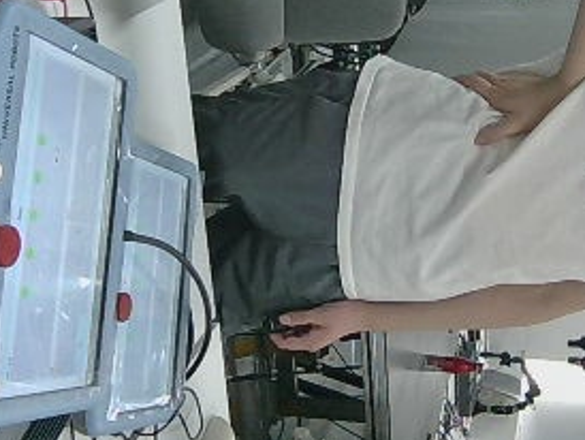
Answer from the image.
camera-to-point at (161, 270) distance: 38.7 in
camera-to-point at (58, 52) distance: 29.5 in
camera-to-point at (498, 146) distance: 45.9 in
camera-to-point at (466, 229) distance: 46.7 in
